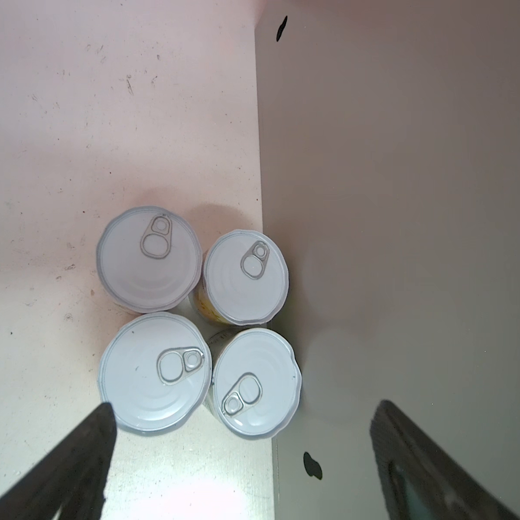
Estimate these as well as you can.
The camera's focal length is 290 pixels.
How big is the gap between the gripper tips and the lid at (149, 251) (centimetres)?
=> About 14.7 cm from the lid at (149, 251).
